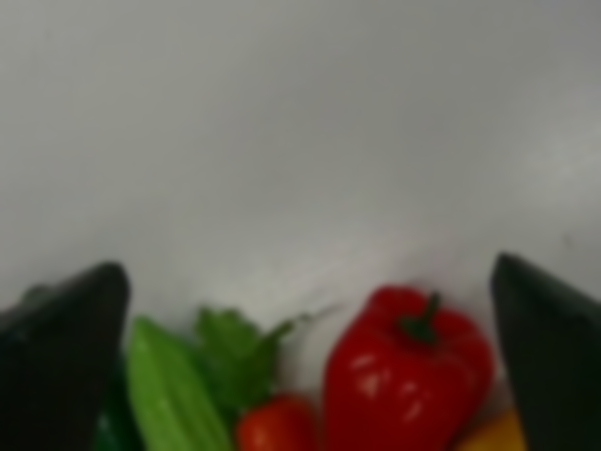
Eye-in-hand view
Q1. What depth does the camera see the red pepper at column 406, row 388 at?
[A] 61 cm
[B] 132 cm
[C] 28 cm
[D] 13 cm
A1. [C] 28 cm

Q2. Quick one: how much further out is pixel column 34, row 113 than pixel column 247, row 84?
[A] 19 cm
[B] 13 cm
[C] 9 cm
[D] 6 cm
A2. [D] 6 cm

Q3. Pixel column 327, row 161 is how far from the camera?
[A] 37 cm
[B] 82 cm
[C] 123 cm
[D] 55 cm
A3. [A] 37 cm

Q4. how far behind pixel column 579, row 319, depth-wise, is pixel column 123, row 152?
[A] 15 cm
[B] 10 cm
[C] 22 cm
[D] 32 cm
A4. [D] 32 cm

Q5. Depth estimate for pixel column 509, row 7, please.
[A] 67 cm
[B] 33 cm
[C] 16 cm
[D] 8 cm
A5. [B] 33 cm

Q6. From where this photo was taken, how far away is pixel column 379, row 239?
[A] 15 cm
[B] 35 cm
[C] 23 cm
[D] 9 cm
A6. [B] 35 cm

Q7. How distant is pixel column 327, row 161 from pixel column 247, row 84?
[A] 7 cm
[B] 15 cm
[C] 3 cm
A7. [A] 7 cm

